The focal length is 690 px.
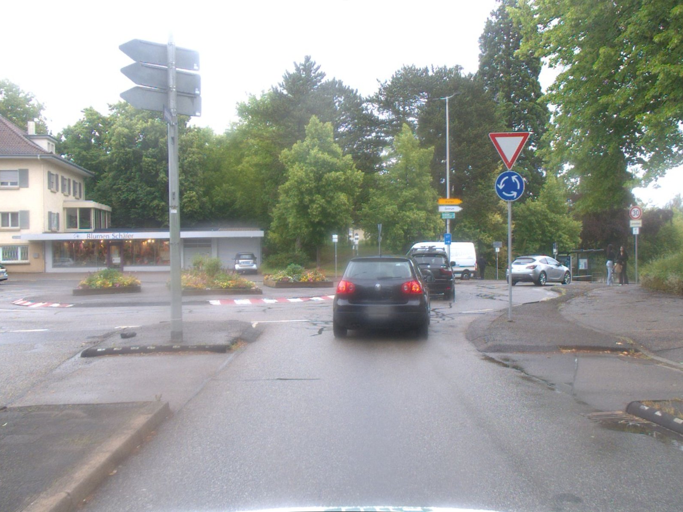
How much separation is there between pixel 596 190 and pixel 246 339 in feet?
57.5

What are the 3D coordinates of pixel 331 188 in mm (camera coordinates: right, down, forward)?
(-737, -4512, 48602)

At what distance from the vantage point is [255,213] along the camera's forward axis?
73939 millimetres

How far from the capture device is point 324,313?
17284 millimetres

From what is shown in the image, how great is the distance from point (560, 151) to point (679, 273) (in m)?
5.27

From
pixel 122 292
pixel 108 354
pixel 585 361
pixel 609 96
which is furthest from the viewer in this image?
pixel 122 292

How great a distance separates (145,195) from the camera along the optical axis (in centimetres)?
6858

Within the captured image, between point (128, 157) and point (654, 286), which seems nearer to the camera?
point (654, 286)

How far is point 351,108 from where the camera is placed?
229 feet

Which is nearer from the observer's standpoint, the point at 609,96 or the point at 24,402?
the point at 24,402

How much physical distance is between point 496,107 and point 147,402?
58.4 metres

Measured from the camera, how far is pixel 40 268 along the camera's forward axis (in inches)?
2182

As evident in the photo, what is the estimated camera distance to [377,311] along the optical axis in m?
11.8

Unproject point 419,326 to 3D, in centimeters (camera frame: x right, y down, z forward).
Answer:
(135, 116, 1191)

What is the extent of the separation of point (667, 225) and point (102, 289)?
65.2 metres

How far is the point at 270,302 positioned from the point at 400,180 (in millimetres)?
32002

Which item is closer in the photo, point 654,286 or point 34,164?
point 654,286

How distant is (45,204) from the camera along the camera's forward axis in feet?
182

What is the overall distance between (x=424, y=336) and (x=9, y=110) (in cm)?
7122

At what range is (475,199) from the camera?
5493 cm

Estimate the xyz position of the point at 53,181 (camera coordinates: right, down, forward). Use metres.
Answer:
(-24.32, -6.03, 58.16)

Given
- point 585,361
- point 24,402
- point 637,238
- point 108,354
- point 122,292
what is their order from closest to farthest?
point 24,402, point 585,361, point 108,354, point 122,292, point 637,238

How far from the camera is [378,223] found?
53070mm
